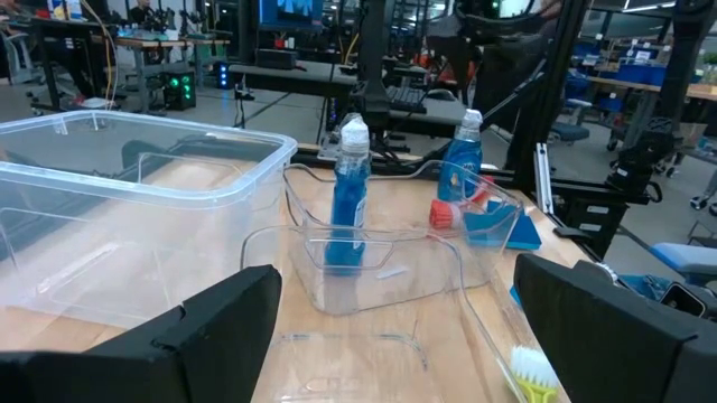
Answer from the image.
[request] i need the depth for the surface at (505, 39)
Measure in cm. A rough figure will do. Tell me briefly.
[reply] From the lens, the surface at (505, 39) is about 49 cm away.
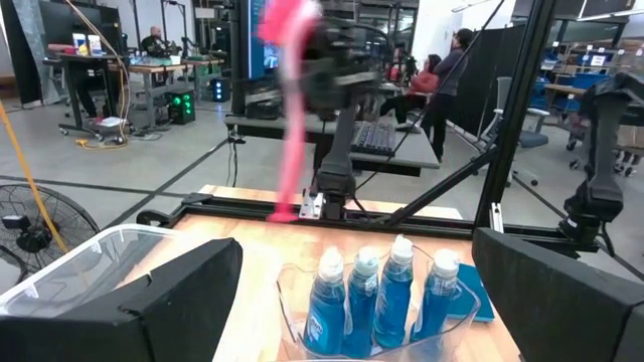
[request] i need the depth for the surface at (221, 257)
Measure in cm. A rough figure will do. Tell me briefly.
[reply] From the lens, the surface at (221, 257) is about 9 cm away.
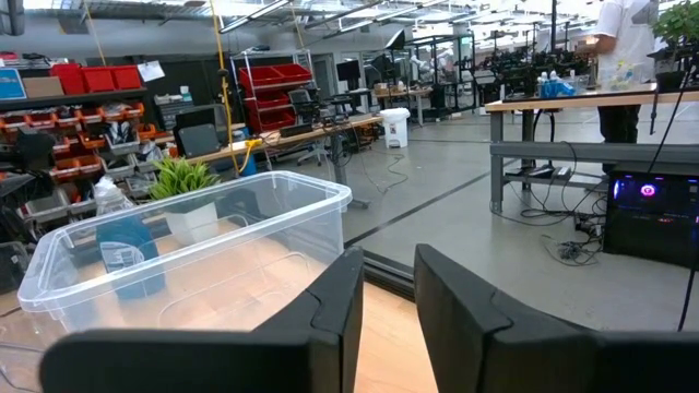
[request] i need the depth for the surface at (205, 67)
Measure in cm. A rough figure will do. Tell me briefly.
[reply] From the lens, the surface at (205, 67) is about 433 cm away.
